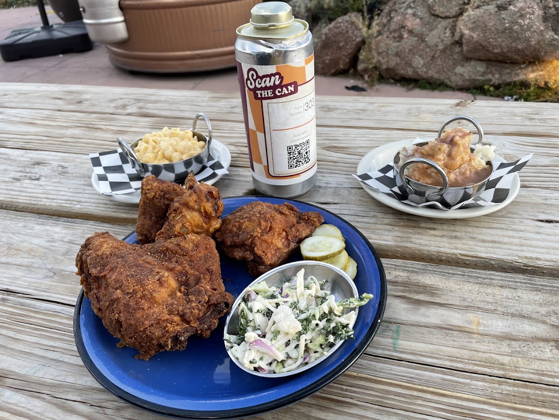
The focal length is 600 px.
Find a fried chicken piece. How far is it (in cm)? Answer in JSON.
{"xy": [154, 290], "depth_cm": 54.6}
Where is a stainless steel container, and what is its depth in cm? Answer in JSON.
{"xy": [433, 190], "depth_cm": 64.1}
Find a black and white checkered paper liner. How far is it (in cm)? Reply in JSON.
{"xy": [480, 199], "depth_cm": 65.6}
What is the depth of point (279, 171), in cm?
69.2
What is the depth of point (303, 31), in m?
0.624
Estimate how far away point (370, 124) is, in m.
0.875
